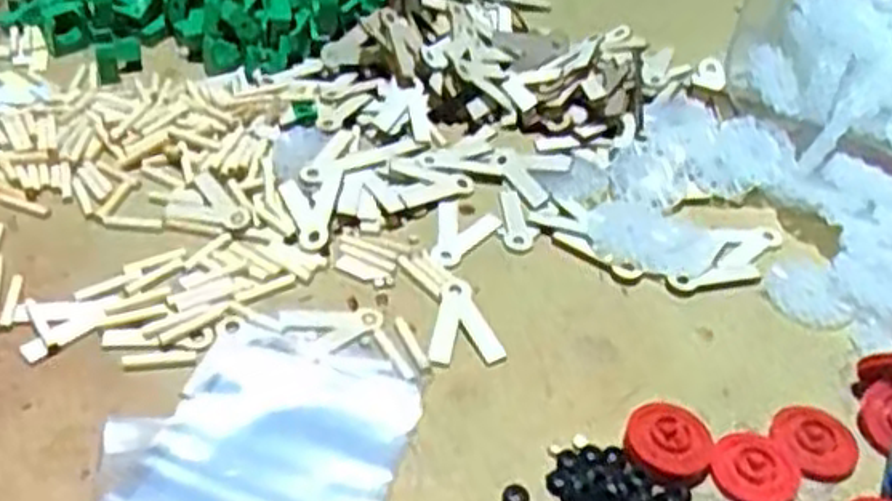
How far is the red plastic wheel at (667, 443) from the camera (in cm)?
36.4
